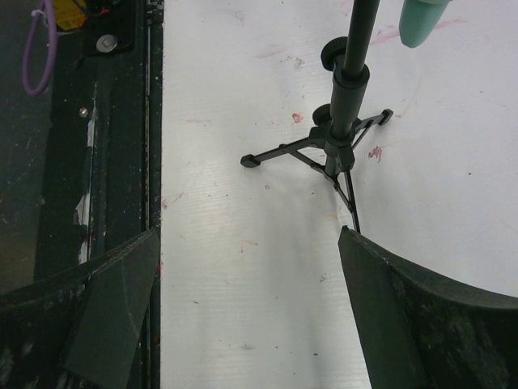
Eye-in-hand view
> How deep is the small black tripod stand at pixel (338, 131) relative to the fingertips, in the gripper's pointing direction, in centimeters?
Close to 9 centimeters.
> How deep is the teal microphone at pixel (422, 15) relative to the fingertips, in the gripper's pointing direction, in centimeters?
Close to 12 centimeters.
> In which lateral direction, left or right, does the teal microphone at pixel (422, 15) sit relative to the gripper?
Going by the photo, right.
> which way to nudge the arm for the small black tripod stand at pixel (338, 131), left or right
I'm going with right.
